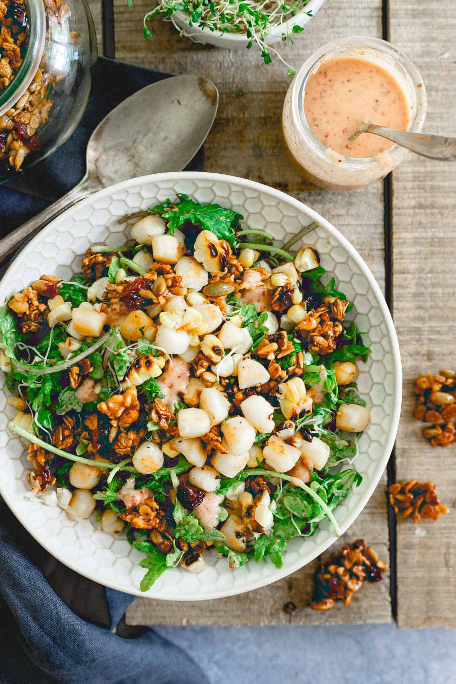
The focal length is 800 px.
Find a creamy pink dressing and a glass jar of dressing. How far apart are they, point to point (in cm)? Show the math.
Creamy pink dressing: pixel (353, 105), depth ≈ 46.0 cm
Glass jar of dressing: pixel (349, 105), depth ≈ 46.0 cm
Difference across the image ≈ 0.2 cm
Depth difference = 46.0 - 46.0 = 0.0 cm
Distance = √(difference across the image² + depth difference²) = √(0.2² + 0.0²) = 0.2 cm
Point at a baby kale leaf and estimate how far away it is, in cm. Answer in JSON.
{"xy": [200, 217], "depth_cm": 43.0}
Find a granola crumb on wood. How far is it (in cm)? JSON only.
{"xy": [346, 575], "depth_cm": 50.6}
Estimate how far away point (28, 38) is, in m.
0.405
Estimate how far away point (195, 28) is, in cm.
46.1
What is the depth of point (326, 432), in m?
0.439
